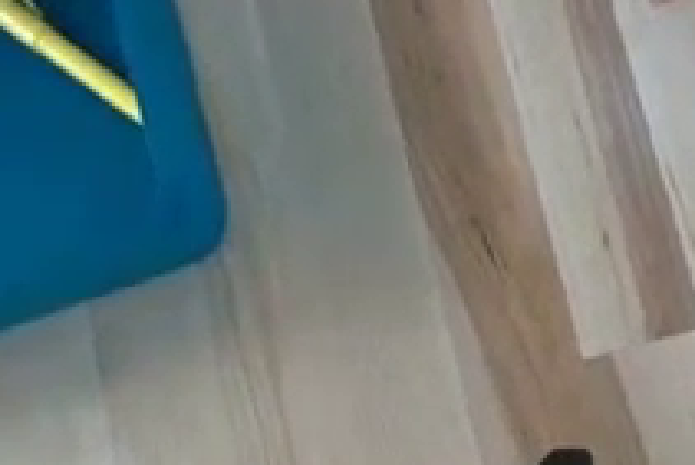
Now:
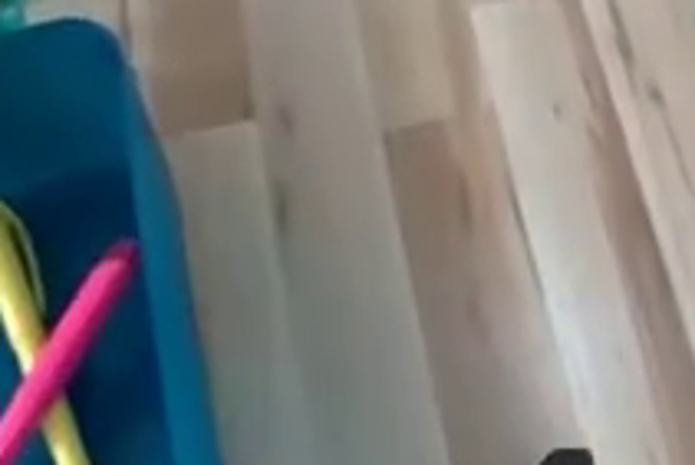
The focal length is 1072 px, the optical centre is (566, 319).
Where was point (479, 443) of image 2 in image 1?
[427, 118]
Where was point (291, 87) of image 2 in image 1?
out of view
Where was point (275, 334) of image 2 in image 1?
[247, 29]
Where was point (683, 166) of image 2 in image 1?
out of view
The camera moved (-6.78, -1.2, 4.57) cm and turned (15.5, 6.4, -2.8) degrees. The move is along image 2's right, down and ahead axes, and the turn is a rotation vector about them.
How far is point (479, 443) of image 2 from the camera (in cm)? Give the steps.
Same point in image 1: (427, 118)
Lens distortion: small
Corrected for the turn = (427, 118) rotated by (-15.5, -6.4, 2.8) degrees = (308, 400)
Shift in x = 308 - 479 = -171 px
Pixels from centre = 308 - 566 = -258 px
Depth = (focal length × move right - pixels from centre × move ahead) / shift = (1072 × (-6.78) - (-258) × 4.57) / (-171) = (-7268.16 - (-1179.06)) / (-171) = -6089.1 / (-171) = 35.6 cm
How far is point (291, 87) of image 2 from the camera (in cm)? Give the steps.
Same point in image 1: out of view, so can't triangulate
Depth ≈ 41.2 cm
